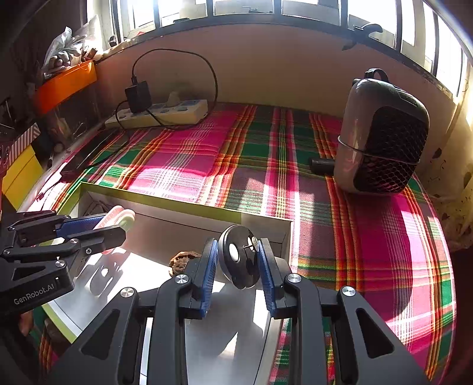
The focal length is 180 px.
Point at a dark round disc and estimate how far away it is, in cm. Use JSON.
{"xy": [239, 264], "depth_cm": 10.5}
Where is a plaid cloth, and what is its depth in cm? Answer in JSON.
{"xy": [245, 158], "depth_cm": 23.4}
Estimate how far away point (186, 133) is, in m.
0.29
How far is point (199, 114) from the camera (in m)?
0.32
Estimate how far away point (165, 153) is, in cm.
25.3
